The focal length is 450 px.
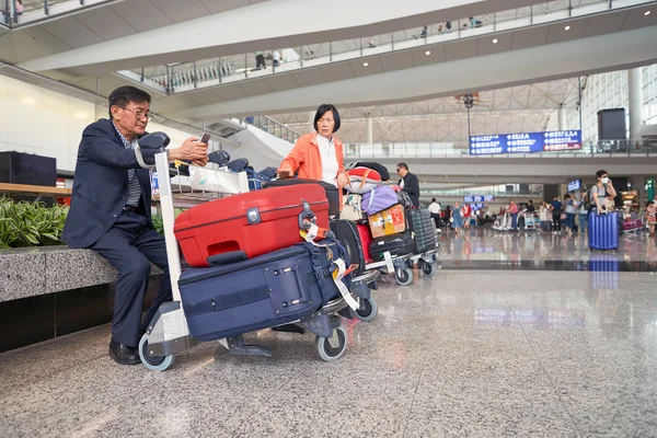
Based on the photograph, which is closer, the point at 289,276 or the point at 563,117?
the point at 289,276

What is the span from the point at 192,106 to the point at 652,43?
15.1 metres

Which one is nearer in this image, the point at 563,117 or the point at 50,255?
the point at 50,255

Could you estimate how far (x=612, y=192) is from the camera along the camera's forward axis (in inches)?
351

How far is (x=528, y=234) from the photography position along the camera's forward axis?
21203 millimetres

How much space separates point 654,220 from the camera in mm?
19219

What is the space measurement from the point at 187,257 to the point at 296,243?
1.87 ft

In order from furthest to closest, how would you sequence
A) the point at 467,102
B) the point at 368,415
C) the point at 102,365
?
the point at 467,102, the point at 102,365, the point at 368,415

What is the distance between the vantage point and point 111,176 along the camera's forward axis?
2.51 meters

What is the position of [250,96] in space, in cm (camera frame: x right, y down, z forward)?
(-293, -457, 1673)

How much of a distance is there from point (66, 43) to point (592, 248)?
43.7ft

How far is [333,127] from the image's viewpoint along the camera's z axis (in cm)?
363

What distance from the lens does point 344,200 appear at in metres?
4.20

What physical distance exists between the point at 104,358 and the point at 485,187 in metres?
67.8

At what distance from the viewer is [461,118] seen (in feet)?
176

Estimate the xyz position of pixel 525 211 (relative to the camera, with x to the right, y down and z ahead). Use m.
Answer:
(14.01, -0.51, 31.88)

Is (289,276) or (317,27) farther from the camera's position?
(317,27)

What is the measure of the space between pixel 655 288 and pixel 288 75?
1275cm

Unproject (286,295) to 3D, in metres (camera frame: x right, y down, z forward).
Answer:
(-0.19, 0.34, 2.01)

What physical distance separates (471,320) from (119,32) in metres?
11.0

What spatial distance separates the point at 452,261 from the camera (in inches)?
322

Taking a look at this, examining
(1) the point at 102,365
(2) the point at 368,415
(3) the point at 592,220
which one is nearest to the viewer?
(2) the point at 368,415

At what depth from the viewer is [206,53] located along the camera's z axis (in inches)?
434
